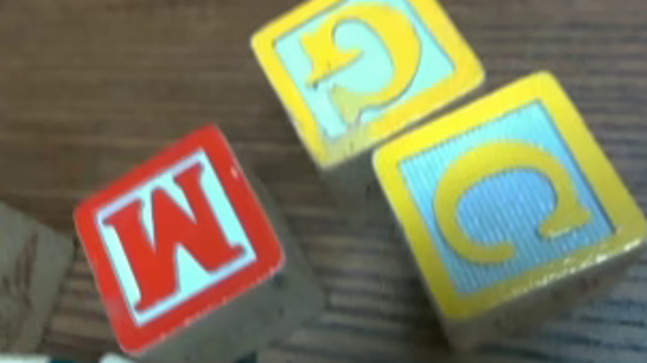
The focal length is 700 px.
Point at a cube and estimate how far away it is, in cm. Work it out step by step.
Pixel: (522, 218)
Opposite edges: (413, 255), (608, 163)
Size in pixels = √((608 - 413)² + (255 - 163)²) = 216 px
Physical size ≈ 3.0 cm
Depth = focal length · physical size / size in pixels = 700 · 3.0 / 216 = 9.7 cm
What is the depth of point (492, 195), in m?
0.101
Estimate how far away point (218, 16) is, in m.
0.164
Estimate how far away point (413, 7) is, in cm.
11.3
